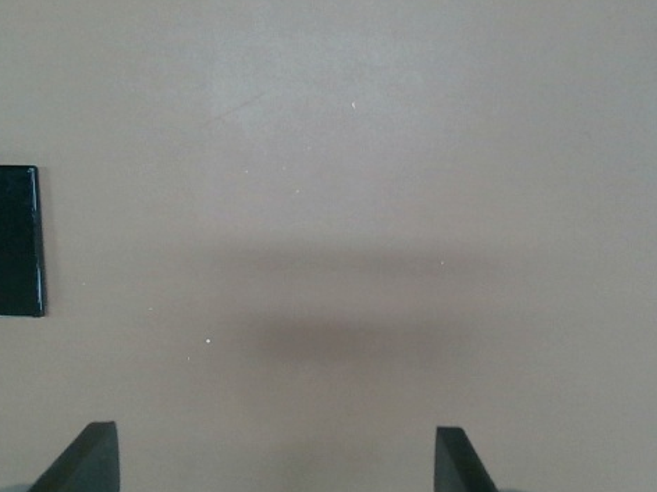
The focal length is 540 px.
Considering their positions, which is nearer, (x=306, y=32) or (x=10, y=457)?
(x=306, y=32)

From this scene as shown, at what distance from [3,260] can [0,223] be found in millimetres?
39

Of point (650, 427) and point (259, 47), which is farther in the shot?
point (650, 427)

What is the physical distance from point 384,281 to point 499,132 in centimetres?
18.6

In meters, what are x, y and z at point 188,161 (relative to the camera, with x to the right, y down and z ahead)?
(-0.141, -0.085, 0.537)

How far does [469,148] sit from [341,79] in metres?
0.143

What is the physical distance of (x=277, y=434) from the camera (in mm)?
588

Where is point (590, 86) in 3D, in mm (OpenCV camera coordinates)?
(255, -155, 525)

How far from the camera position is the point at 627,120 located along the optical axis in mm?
530

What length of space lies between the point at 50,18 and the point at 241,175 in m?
0.239

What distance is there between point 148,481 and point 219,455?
8.8cm

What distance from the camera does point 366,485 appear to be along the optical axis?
0.598 m

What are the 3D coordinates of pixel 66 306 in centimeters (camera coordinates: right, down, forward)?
(-27.8, 6.4, 56.3)

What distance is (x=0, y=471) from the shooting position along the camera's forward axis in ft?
1.957

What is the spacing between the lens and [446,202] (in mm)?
544

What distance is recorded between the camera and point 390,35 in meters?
0.516

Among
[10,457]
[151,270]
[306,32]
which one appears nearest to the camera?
[306,32]

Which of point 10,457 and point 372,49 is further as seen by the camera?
point 10,457

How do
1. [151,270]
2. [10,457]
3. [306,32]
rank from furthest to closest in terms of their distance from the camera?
[10,457] > [151,270] > [306,32]

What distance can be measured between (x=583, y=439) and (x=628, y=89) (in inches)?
14.54

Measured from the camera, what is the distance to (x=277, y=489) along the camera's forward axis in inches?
23.58

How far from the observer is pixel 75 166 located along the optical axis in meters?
0.538

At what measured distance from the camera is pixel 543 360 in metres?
0.573
